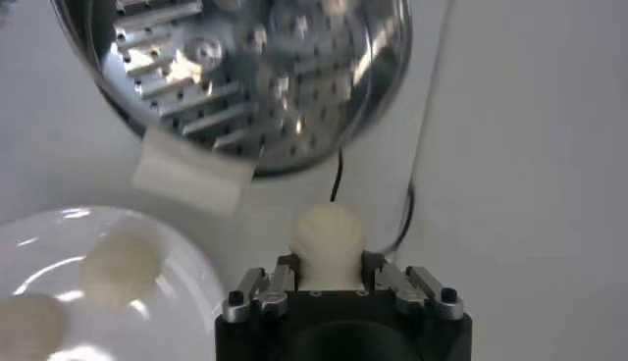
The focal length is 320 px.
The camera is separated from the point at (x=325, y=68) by 355 mm.
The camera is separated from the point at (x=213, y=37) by 322 mm.
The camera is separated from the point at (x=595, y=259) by 641 mm.
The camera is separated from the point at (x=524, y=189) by 611 mm.
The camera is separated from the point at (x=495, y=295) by 553 mm.
